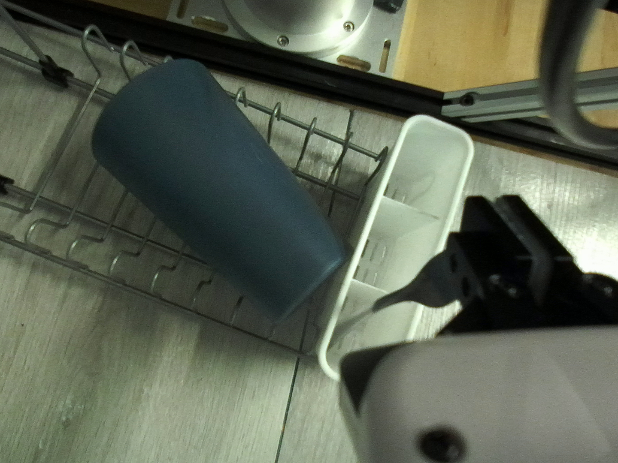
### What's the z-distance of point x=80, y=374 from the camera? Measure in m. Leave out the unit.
0.318

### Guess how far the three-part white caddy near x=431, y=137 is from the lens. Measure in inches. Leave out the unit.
10.9

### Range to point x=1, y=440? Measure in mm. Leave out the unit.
306

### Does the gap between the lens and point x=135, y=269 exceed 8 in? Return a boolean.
True

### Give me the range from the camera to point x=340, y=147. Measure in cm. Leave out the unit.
37.4

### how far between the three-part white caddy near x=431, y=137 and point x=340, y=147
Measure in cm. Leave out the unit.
10.8

